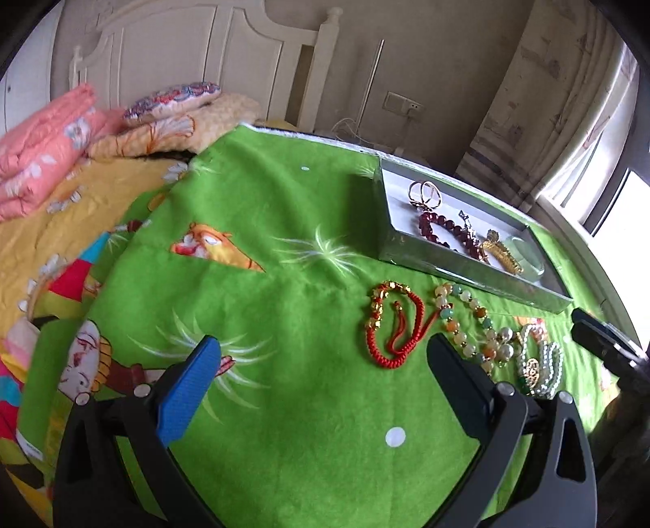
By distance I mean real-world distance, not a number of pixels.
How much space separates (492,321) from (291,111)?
3.372 ft

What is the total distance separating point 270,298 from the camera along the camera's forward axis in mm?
153

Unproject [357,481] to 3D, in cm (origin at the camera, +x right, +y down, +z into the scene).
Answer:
(1.7, 10.6, 8.9)

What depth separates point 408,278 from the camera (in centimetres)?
19.8

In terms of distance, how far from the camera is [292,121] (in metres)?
0.916

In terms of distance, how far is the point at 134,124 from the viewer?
540 mm

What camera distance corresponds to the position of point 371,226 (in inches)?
9.36

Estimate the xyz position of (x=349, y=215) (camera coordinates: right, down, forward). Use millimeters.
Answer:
(25, -51, 242)

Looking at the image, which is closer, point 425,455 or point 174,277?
point 425,455

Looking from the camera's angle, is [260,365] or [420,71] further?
[420,71]

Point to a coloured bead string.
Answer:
[467,321]

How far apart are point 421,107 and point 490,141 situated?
351 mm

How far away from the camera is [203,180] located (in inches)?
8.74

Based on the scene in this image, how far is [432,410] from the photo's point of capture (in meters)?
0.123

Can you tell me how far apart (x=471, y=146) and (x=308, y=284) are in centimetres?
94.5

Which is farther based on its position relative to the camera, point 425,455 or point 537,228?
point 537,228

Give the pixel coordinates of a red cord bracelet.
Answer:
[392,321]

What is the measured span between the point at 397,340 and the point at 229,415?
11.0 cm

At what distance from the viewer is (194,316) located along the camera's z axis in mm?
131
